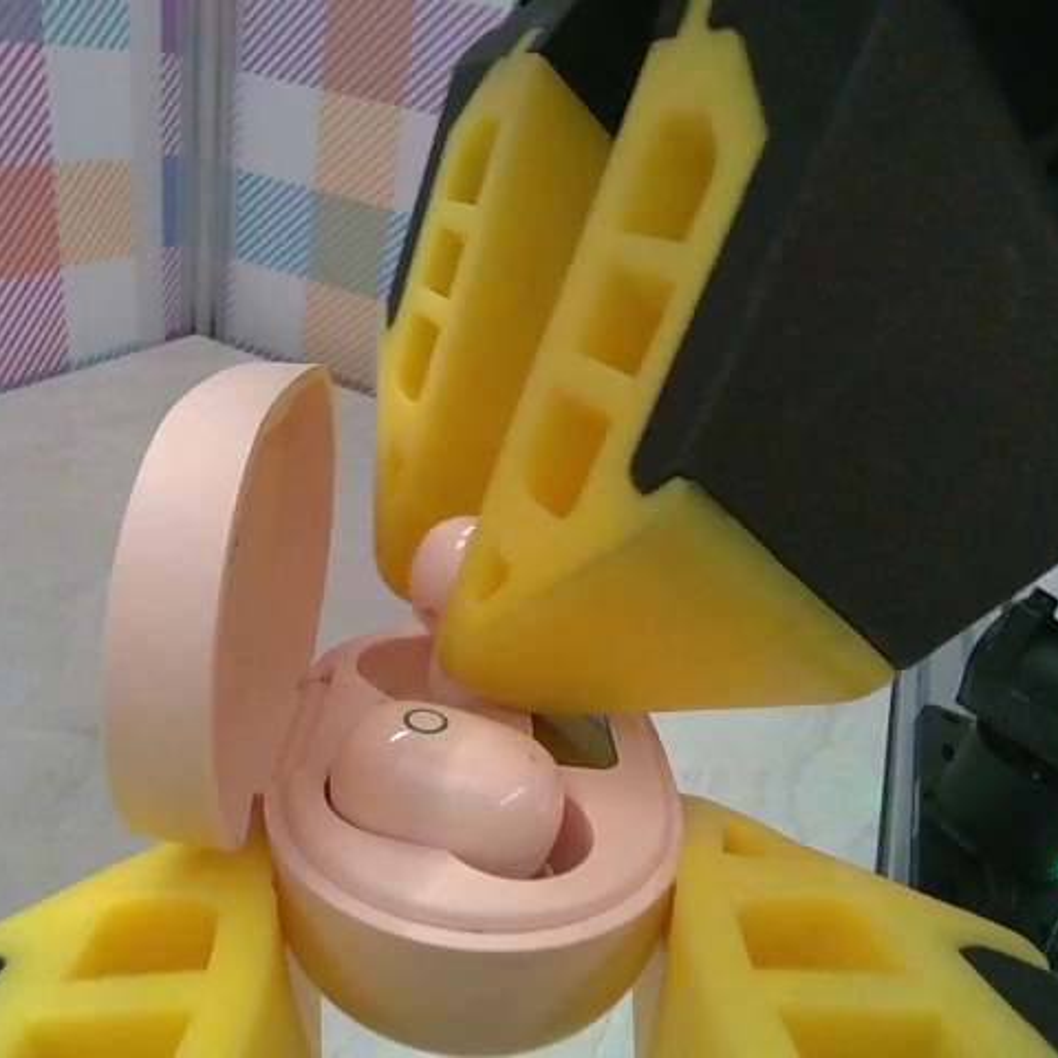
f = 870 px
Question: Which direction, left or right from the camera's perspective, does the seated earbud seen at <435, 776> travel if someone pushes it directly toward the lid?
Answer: Left.

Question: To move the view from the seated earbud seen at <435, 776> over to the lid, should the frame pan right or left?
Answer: Left.

